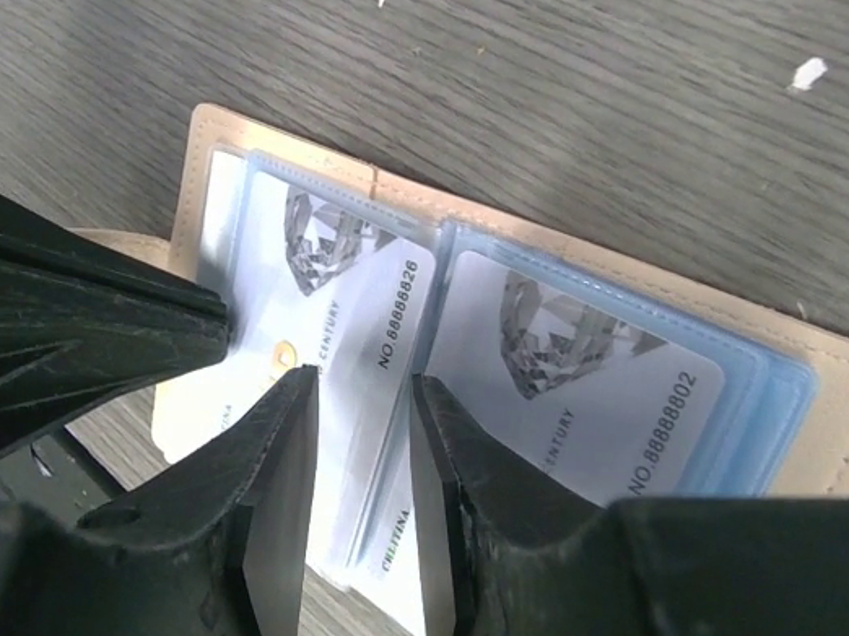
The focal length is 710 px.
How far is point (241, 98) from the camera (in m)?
0.172
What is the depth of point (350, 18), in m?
0.150
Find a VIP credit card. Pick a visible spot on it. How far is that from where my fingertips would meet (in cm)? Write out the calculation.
Where the fingertips would meet: pixel (357, 388), depth: about 14.9 cm
VIP credit card: pixel (589, 394), depth: about 13.1 cm
Ahead = object depth - fingertip depth = 13.1 - 14.9 = -1.8 cm
Right of the fingertips: about 4.4 cm
Down from the fingertips: about -0.1 cm
Distance = sqrt(ahead^2 + right^2 + down^2) = sqrt((-1.8)^2 + 4.4^2 + (-0.1)^2) = 4.8 cm
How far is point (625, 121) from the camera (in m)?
0.124
